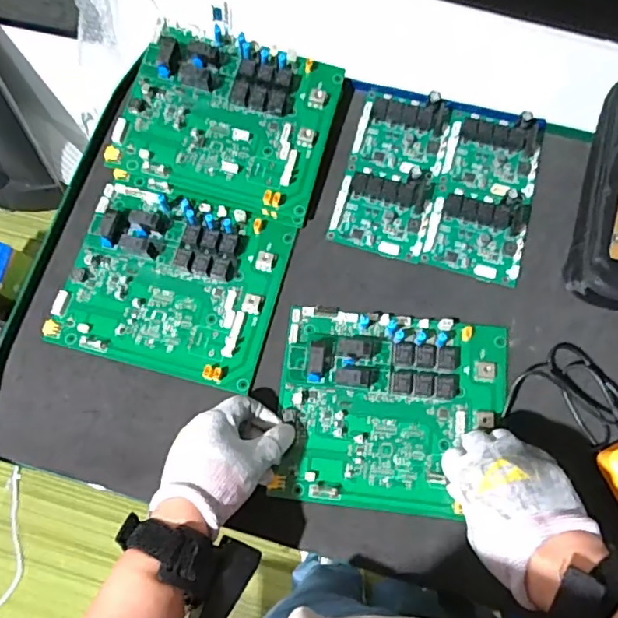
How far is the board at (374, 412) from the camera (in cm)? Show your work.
Endpoints: (280, 379), (504, 408)
Real span ≈ 19.8 cm
Span in the image = sqrt((504 - 280)^2 + (408 - 379)^2) = 226 px
Focal length ≈ 540 px
Distance = focal length * real span / span in the image = 540 * 19.8 / 226 = 47.3 cm
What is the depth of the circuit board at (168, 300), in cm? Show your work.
Endpoints: (76, 257), (273, 310)
Real span ≈ 19.4 cm
Span in the image = sqrt((273 - 76)^2 + (310 - 257)^2) = 204 px
Distance = focal length * real span / span in the image = 540 * 19.4 / 204 = 51.4 cm
